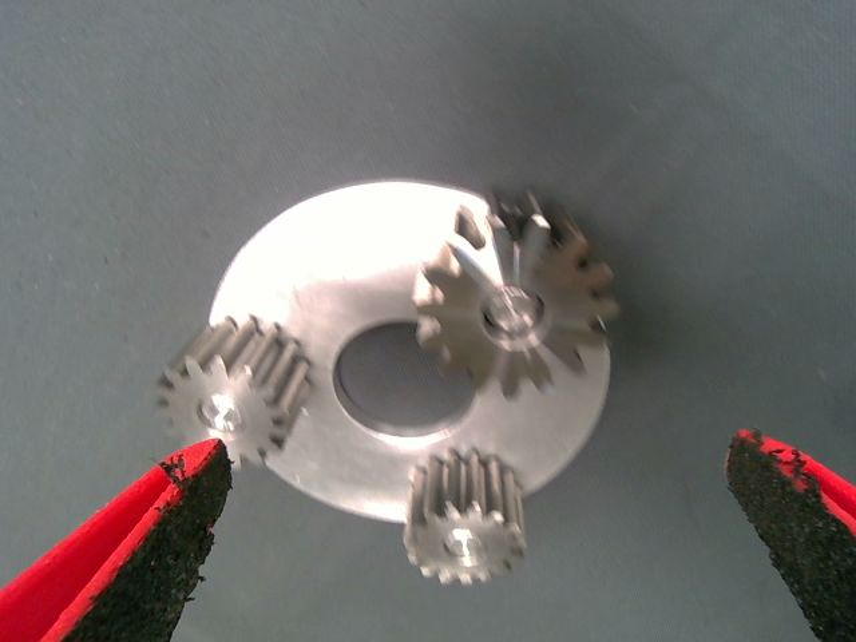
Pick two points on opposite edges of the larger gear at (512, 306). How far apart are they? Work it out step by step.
Physical size ≈ 4.5 cm
Edge pixels: (470, 374), (566, 220)
Apparent size = √((566 - 470)² + (374 - 220)²) = 181 px
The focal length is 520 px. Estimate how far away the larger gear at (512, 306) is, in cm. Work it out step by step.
Distance = focal length · physical size / apparent size = 520 · 4.5 / 181 = 12.9 cm
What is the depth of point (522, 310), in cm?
13.0
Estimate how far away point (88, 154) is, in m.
0.151
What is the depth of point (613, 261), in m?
0.160
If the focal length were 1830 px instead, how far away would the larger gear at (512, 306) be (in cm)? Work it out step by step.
Distance = focal length · physical size / apparent size = 1830 · 4.5 / 181 = 45.5 cm
